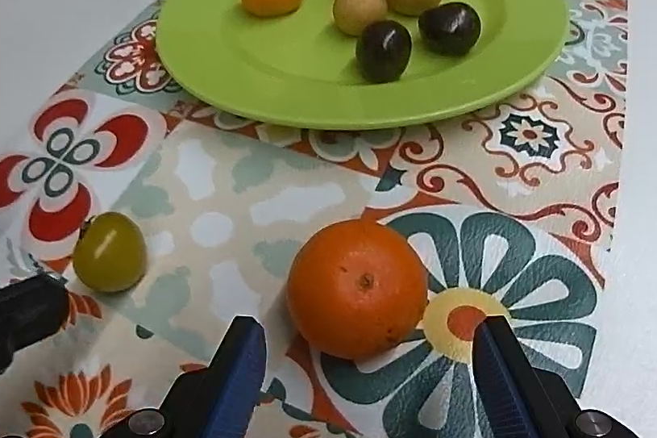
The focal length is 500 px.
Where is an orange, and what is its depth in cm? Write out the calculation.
Location: (355, 287)
Edges: (300, 333), (409, 246)
Span in pixels = √((409 - 300)² + (333 - 246)²) = 139 px
Real span ≈ 3.9 cm
Depth = focal length · real span / span in pixels = 500 · 3.9 / 139 = 14.0 cm
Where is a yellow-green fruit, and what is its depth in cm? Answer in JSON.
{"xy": [109, 258], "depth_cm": 15.0}
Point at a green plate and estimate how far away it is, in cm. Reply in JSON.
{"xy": [279, 68], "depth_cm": 22.6}
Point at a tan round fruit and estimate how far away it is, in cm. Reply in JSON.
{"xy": [359, 7], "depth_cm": 22.2}
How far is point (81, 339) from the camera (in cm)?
15.2
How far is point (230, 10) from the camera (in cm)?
25.7
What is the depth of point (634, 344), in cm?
14.6
